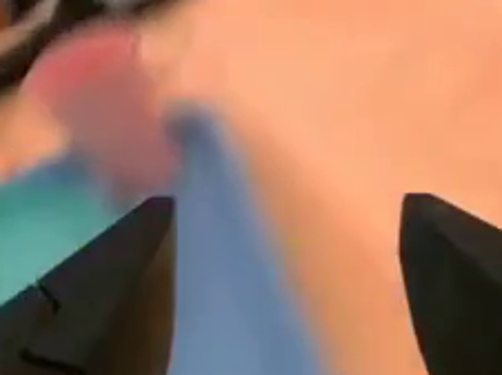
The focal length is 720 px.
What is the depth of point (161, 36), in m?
0.703
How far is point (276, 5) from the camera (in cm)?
65.6
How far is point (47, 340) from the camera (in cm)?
6.3
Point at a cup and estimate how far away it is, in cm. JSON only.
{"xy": [87, 80], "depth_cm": 46.6}
